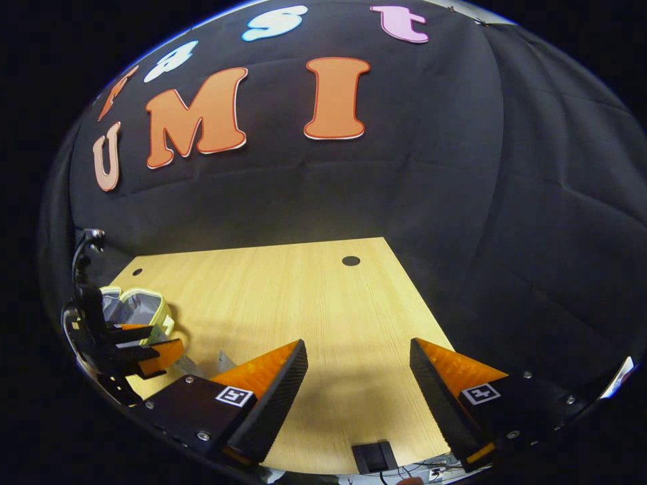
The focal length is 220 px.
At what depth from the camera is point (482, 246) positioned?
0.587 meters

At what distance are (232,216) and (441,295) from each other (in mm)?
878

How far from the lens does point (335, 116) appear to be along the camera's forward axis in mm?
498

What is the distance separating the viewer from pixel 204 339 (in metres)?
0.362

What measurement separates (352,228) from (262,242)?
0.312m

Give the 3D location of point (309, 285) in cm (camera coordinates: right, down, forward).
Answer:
(-3.8, 12.2, 52.9)

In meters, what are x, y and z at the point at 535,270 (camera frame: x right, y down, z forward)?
(0.606, 0.089, 0.395)

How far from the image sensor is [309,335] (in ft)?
1.252

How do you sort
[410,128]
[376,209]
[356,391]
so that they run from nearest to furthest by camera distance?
[356,391] → [410,128] → [376,209]

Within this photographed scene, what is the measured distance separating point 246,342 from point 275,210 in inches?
17.47

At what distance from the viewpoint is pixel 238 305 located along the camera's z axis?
18.44 inches

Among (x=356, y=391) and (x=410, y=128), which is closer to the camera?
(x=356, y=391)

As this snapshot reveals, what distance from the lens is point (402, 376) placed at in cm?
27.1

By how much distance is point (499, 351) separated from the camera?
517 millimetres

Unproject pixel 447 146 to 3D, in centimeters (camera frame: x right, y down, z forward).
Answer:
(38.2, -35.5, 54.4)

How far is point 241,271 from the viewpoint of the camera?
60.4 cm

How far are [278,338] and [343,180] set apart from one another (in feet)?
1.654

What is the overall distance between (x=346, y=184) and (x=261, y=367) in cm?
60.0

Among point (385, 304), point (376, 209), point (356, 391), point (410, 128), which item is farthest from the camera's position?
point (376, 209)

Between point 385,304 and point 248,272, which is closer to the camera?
point 385,304

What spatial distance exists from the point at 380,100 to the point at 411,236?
0.546 metres

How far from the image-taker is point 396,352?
32.2 centimetres

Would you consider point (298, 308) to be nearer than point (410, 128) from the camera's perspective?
Yes
